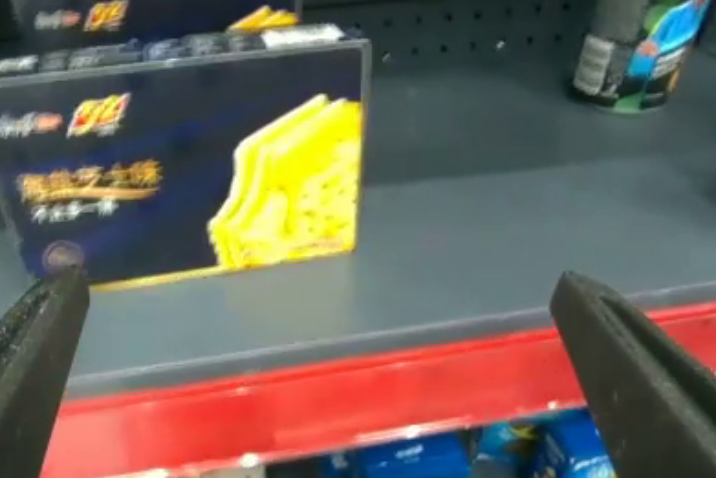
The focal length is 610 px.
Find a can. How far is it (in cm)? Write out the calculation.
Location: (649, 15)
Endpoints: (592, 26), (685, 55)
Size in the image = √((685 - 592)² + (55 - 26)²) = 97 px
Real size ≈ 6.3 cm
Distance = focal length × real size / size in the image = 610 × 6.3 / 97 = 39.6 cm
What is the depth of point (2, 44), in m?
0.419
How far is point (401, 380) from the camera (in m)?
0.273
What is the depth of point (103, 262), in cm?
28.4
